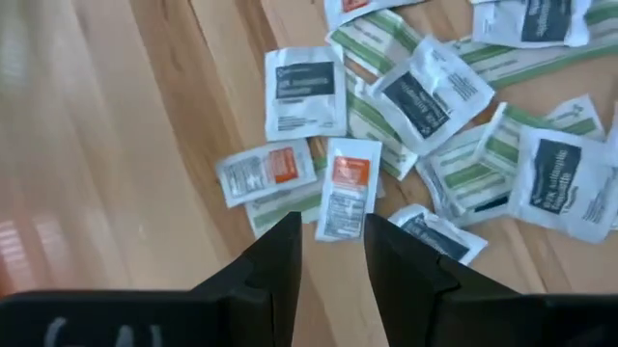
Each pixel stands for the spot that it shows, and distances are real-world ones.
Euclidean the spot at (407, 160)–the spot at (476, 224)	0.051 m
the spot at (45, 215) or the spot at (476, 224) in front	the spot at (476, 224)
the spot at (574, 100) depth	0.161 m
the spot at (548, 54) observed depth	0.164 m
the spot at (473, 84) depth (from camera)	0.170 m
more distant of the spot at (372, 219) / the spot at (407, 160)	the spot at (407, 160)
estimated 3D distance, the spot at (574, 100) to the spot at (372, 219)	0.143 m
